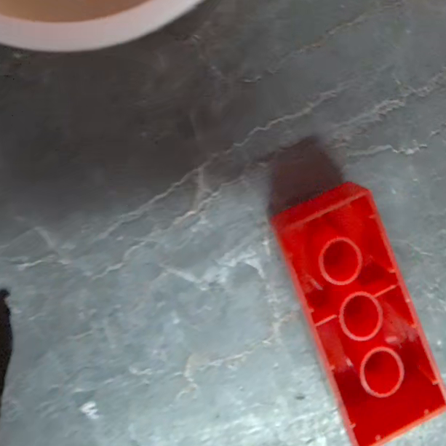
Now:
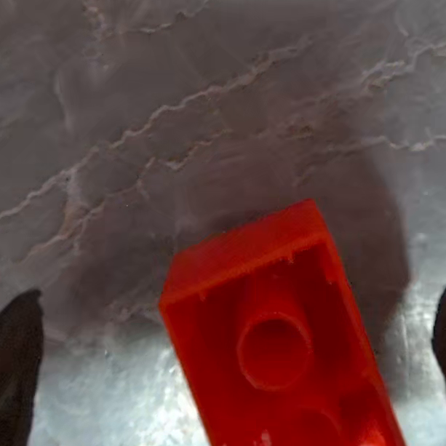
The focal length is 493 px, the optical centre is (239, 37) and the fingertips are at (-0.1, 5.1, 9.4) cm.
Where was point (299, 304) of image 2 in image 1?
[353, 233]
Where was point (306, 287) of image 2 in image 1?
[357, 223]
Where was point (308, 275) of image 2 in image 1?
[358, 216]
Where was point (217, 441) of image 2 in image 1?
[312, 315]
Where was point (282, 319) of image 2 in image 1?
[344, 242]
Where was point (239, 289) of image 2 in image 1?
[320, 224]
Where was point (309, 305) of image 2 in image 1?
[359, 234]
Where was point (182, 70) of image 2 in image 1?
[268, 105]
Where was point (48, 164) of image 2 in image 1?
[185, 164]
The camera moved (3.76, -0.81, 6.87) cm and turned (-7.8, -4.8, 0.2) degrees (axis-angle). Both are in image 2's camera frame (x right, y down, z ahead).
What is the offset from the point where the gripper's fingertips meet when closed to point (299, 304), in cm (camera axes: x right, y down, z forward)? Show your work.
Same point in image 1: (353, 233)
Lens distortion: small
Without the rotation = (353, 233) rotated by (7.8, 4.8, -0.2) degrees = (392, 162)
Parallax in y = 162 - 304 = -142 px
Pixels from centre = 162 - 37 = 125 px
Depth = (focal length × move down - pixels from centre × move ahead) / parallax = (493 × (-0.81) - 125 × 6.87) / (-142) = (-399.33 - 858.75) / (-142) = -1258.08 / (-142) = 8.9 cm
Right of the camera ≈ 1.1 cm
Down from the camera ≈ 4.5 cm
From the fingertips = (right, down, depth) - fingertips = (1.1, 4.5, 8.9) - (-0.1, 5.1, 9.4) = (1.2, -0.6, -0.5) cm
Is that point where the fingertips would close? yes
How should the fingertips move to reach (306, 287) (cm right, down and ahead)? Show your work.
Same point in image 1: (357, 223)
Lens distortion: small
Without the rotation = (357, 223) rotated by (7.8, 4.8, -0.2) degrees = (396, 153)
Parallax in y = 153 - 287 = -134 px
Pixels from centre = 153 - 37 = 116 px
Depth = (focal length × move down - pixels from centre × move ahead) / parallax = (493 × (-0.81) - 116 × 6.87) / (-134) = (-399.33 - 796.92) / (-134) = -1196.25 / (-134) = 8.9 cm
Right of the camera ≈ 1.2 cm
Down from the camera ≈ 4.3 cm
From the fingertips = (right, down, depth) - fingertips = (1.2, 4.3, 8.9) - (-0.1, 5.1, 9.4) = (1.3, -0.8, -0.5) cm
Is that point where the fingertips would close? yes
